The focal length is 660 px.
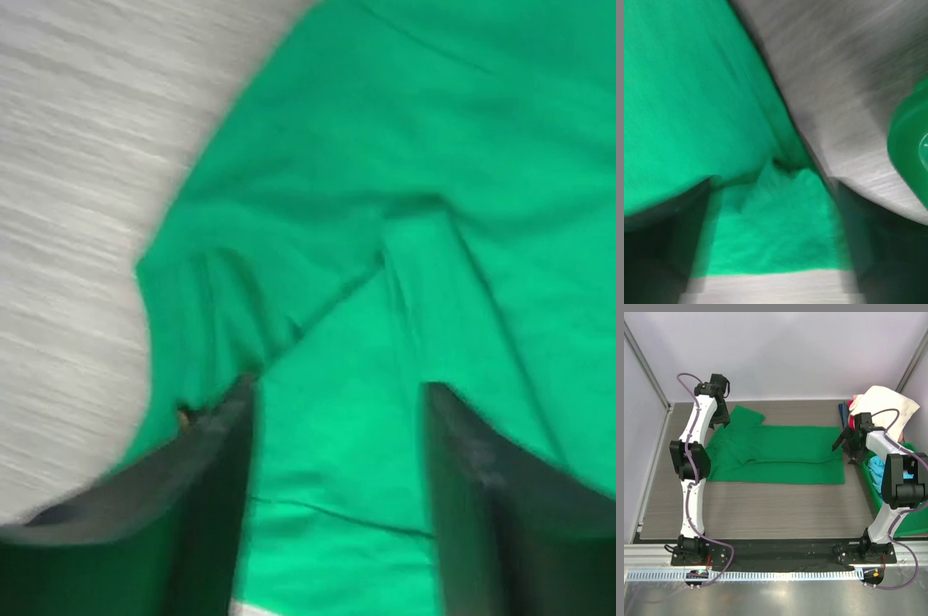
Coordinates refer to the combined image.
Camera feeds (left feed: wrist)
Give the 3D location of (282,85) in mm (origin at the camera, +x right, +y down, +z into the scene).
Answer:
(-9, -78, 232)

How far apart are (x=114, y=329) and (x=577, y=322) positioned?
0.191m

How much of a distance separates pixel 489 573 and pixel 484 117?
18.1cm

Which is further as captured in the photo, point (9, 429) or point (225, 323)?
point (9, 429)

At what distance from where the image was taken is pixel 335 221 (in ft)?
0.813

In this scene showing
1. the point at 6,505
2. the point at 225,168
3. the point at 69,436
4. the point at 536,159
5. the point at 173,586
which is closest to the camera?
the point at 173,586

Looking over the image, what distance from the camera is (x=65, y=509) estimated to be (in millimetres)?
77

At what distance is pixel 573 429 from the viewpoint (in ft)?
0.877

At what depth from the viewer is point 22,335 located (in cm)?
29.7

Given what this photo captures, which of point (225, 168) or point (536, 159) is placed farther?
point (225, 168)

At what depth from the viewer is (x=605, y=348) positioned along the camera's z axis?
0.250 meters

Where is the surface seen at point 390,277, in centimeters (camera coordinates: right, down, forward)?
(3.2, -1.2, 25.3)

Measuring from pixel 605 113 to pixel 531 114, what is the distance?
0.025m

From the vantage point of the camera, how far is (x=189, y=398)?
0.956 feet

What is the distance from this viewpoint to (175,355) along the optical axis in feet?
0.930

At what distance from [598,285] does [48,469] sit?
0.266 metres

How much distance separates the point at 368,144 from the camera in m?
0.235
